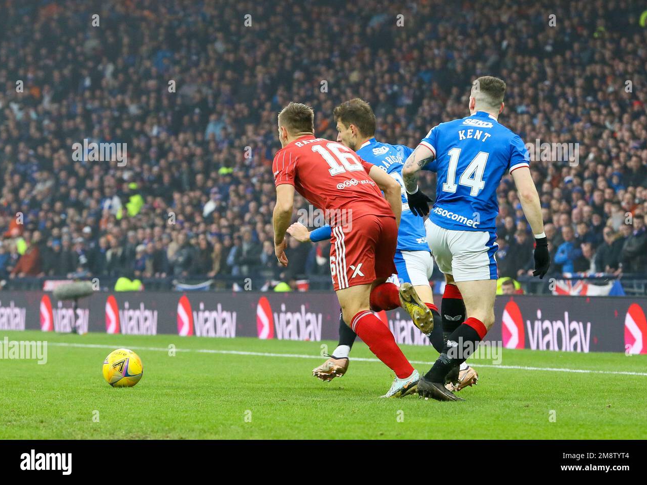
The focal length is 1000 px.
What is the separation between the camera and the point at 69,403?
24.6 ft

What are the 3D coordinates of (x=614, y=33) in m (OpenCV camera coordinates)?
(6.10, -4.39, 20.88)

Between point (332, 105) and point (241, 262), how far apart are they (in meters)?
5.87

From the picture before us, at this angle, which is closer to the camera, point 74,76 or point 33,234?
point 33,234

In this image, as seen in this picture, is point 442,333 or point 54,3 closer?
point 442,333

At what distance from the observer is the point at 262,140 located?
25.2m

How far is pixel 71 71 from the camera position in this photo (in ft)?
103

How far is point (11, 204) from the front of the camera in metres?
28.5

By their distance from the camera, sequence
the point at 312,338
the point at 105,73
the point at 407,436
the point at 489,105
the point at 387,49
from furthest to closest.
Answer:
the point at 105,73, the point at 387,49, the point at 312,338, the point at 489,105, the point at 407,436

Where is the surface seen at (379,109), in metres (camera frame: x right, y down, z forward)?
(1.33, -3.13, 23.50)

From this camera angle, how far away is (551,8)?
22.6m

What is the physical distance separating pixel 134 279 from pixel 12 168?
918 cm

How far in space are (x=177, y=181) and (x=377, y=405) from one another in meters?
19.8

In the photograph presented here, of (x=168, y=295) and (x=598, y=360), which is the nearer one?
(x=598, y=360)

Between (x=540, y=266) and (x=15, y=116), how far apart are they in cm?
2676

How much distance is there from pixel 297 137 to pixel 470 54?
53.4 feet

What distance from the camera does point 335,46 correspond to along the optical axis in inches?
1047

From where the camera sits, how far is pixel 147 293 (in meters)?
20.6

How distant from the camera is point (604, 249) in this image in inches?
608

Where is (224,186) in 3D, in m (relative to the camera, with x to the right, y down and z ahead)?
(-2.42, -1.36, 24.32)

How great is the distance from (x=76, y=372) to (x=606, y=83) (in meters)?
12.9

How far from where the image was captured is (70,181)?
27.8 metres

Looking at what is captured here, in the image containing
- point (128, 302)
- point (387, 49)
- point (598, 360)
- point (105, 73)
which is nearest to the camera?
point (598, 360)
